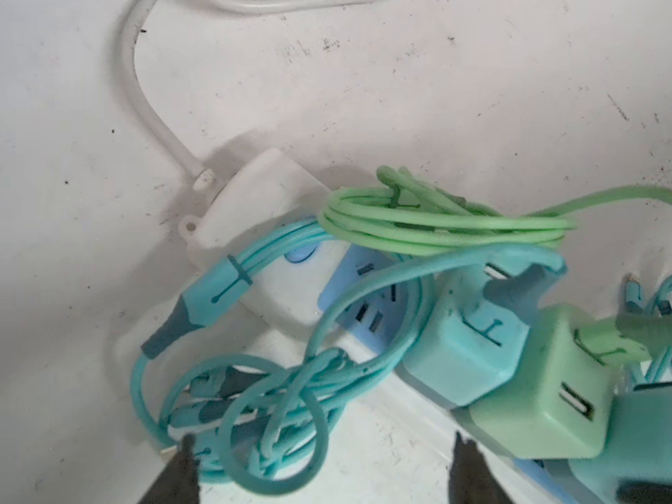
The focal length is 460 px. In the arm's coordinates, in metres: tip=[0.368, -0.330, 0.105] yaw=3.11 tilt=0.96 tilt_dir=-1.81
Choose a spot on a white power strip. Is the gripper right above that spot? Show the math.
White power strip: pixel (264, 201)
Spot straight below the gripper: (264, 466)
Offset right in the image ≈ -0.004 m
Offset up in the image ≈ 0.087 m
Image right, in the arm's axes = (cos(yaw), sin(yaw)) = (cos(3.11), sin(3.11)) = (-1.000, 0.032)
Image up, in the arm's axes = (-sin(yaw), cos(yaw)) = (-0.032, -1.000)
Move = offset right × image right + offset up × image up = -0.004 × (-1.000, 0.032) + 0.087 × (-0.032, -1.000) = (0.001, -0.087) m
Target = tip + move = (0.368, -0.330) + (0.001, -0.087) = (0.369, -0.417) m
Length of the move = √(0.001² + (-0.087)²) = 0.087 m
Lined up (within 0.02 m)? 0.087 ≥ 0.02, so no
